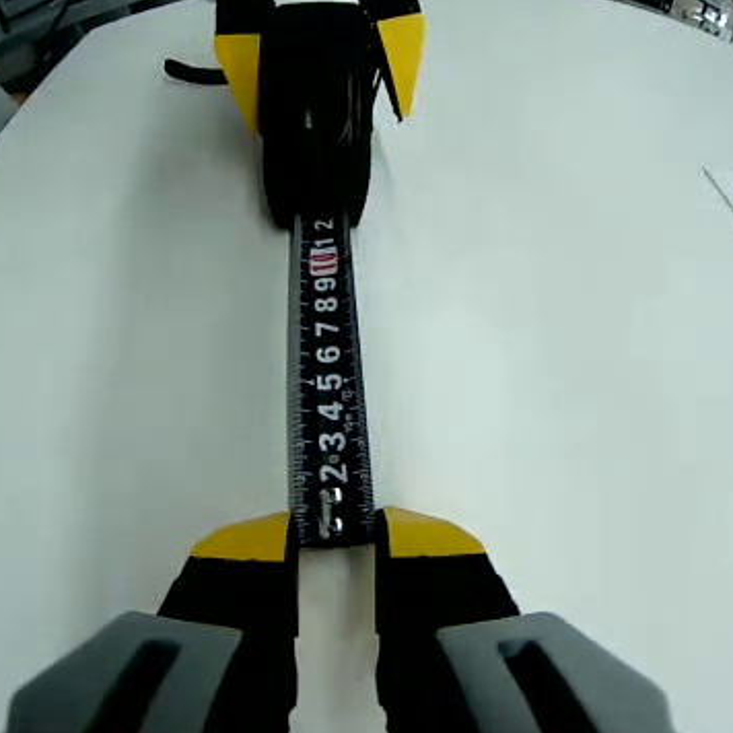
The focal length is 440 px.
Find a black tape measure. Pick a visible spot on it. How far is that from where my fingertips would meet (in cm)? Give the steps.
Where the fingertips would meet: at (354, 507), depth ~ 12.5 cm
Black tape measure: at (330, 505), depth ~ 11.3 cm
Ahead = object depth - fingertip depth = 11.3 - 12.5 = -1.2 cm
Right of the fingertips ~ -0.7 cm
Down from the fingertips ~ -0.7 cm
Total distance = sqrt(ahead**2 + right**2 + down**2) = sqrt((-1.2)**2 + (-0.7)**2 + (-0.7)**2) = 1.6 cm
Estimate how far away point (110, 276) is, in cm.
18.3
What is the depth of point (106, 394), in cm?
15.1
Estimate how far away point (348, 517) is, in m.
0.110
